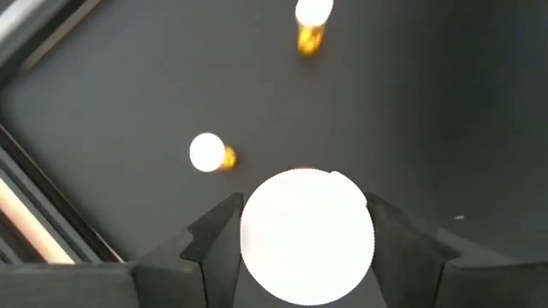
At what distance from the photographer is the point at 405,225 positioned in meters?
0.074

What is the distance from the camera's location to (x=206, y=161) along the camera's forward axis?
208 mm

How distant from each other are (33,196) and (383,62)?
0.358 meters

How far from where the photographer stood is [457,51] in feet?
0.878

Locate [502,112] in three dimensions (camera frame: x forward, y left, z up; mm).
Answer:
(261, -216, 42)

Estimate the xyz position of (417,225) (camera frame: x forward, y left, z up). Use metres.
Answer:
(0.074, -0.038, -0.019)

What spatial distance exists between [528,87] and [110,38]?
0.416 meters

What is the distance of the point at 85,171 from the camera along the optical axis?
10.76 inches

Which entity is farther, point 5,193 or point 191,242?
point 5,193

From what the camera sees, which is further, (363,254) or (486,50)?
(486,50)

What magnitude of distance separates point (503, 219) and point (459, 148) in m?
0.076

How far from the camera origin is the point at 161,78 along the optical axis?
0.277 m

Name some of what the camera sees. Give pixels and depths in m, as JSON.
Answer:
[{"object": "orange bottle", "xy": [306, 235], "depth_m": 0.090}]

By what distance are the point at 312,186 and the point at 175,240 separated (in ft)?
0.149

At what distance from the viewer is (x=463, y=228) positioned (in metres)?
0.255

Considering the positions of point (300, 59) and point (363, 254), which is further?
point (300, 59)

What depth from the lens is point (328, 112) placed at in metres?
0.270

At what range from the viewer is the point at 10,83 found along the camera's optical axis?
0.283 metres
